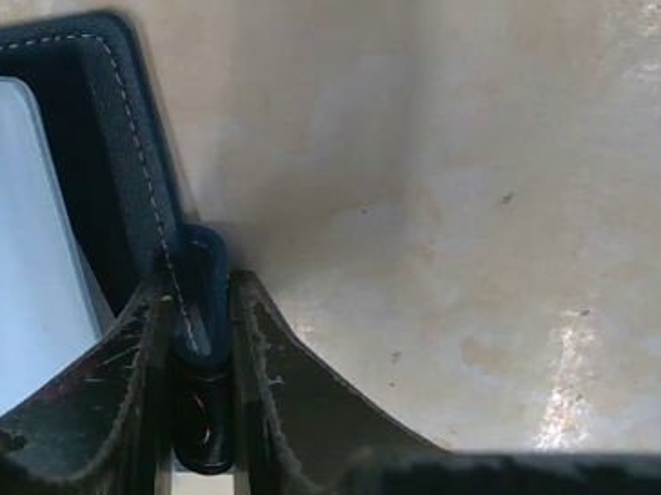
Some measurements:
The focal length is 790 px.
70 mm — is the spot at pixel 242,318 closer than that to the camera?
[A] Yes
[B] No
B
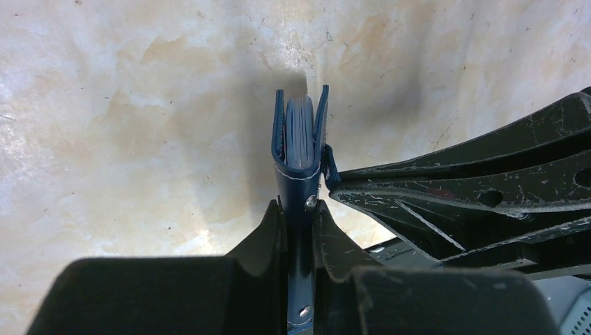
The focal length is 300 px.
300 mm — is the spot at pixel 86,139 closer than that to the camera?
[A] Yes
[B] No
A
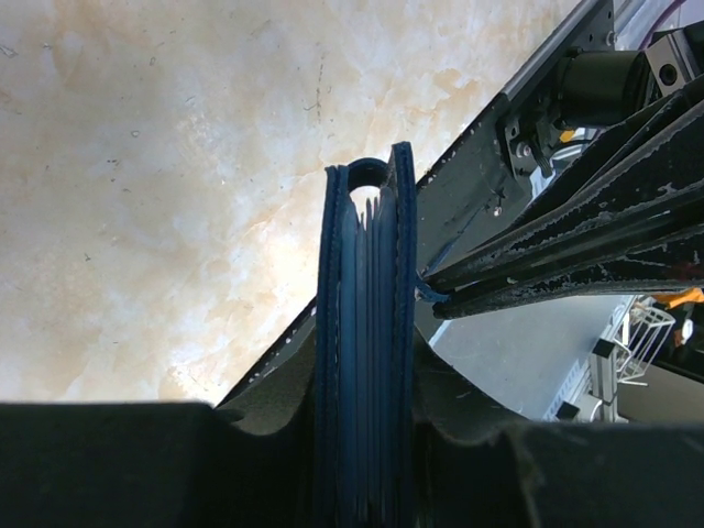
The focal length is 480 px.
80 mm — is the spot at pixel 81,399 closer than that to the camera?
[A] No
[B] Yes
A
